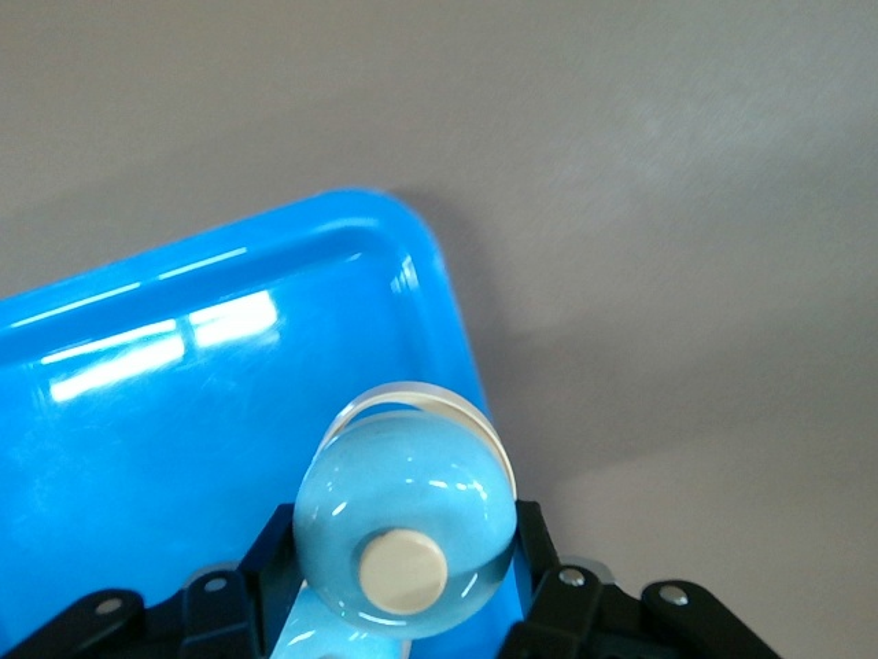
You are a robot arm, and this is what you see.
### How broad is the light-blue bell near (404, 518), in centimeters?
around 5.4 cm

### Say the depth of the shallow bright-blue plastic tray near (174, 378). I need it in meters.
around 0.245 m

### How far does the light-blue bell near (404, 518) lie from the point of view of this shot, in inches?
around 4.7 in

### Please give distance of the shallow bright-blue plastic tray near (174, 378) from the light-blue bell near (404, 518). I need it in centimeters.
around 17.3 cm

